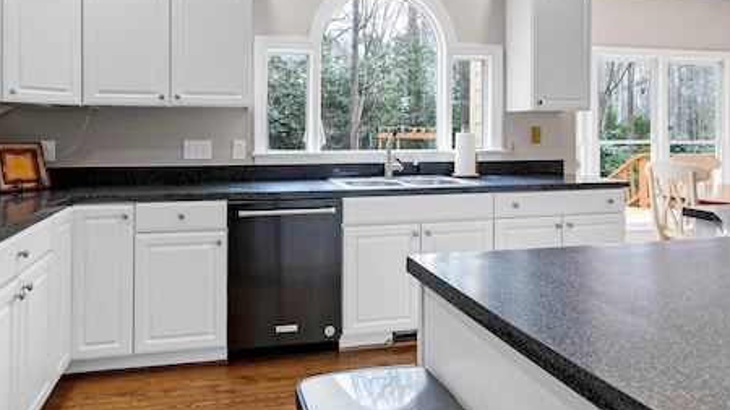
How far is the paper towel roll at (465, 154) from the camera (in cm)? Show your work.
Edges: (465, 132), (465, 177)
Real size ≈ 30.6 cm
Size in pixels = 177 - 132 = 45 px
Focal length ≈ 540 px
Distance = focal length × real size / size in pixels = 540 × 30.6 / 45 = 367.2 cm
